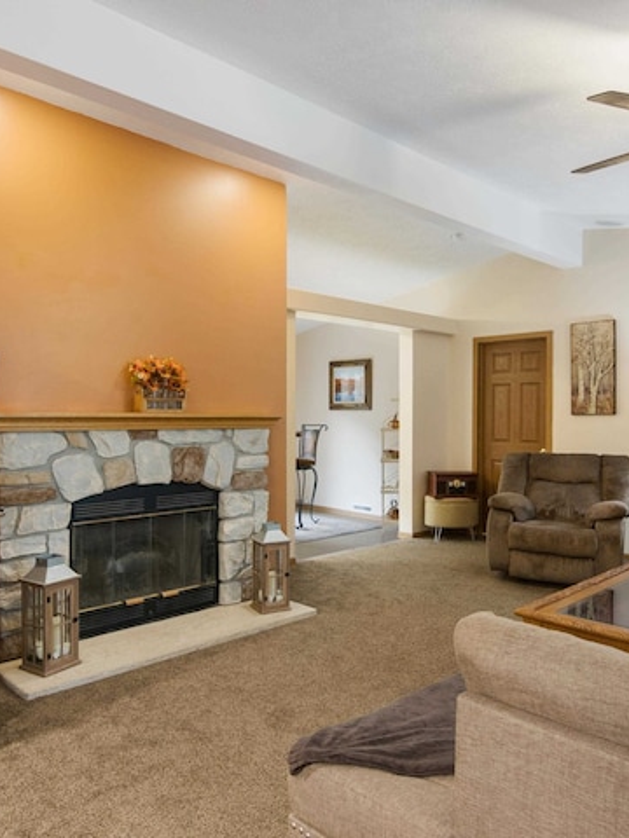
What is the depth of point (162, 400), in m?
3.83
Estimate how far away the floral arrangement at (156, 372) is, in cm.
384.0
